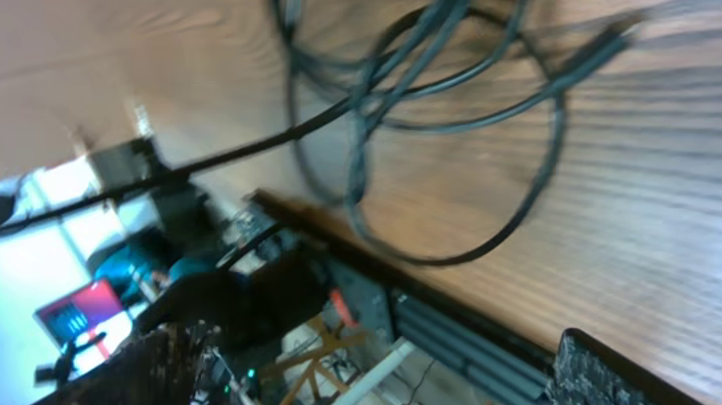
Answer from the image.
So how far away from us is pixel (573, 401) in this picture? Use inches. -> approximately 3.3 inches
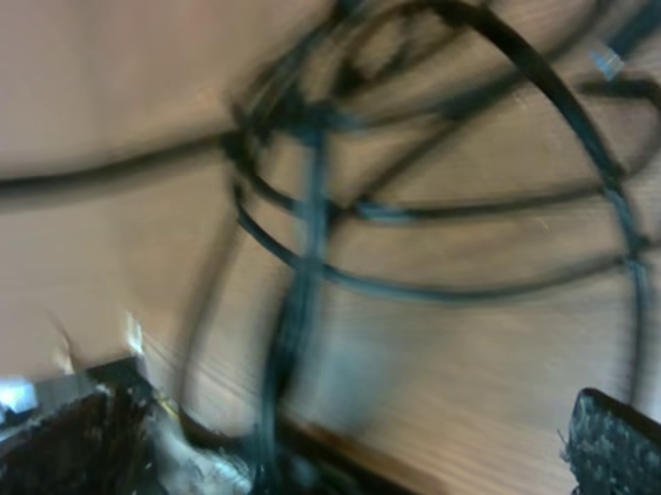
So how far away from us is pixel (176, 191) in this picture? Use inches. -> approximately 23.2 inches
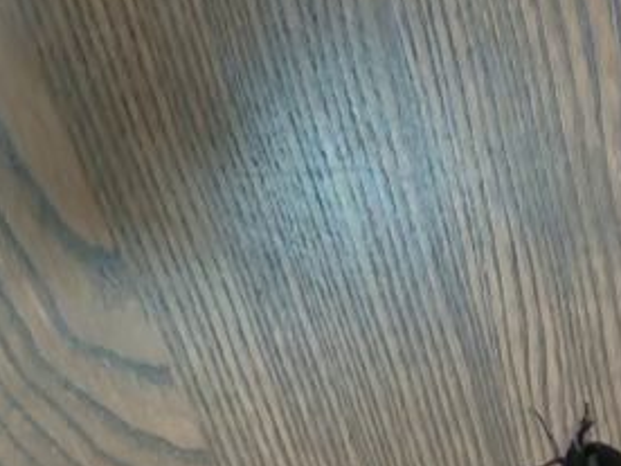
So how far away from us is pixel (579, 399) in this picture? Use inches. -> approximately 9.7 inches
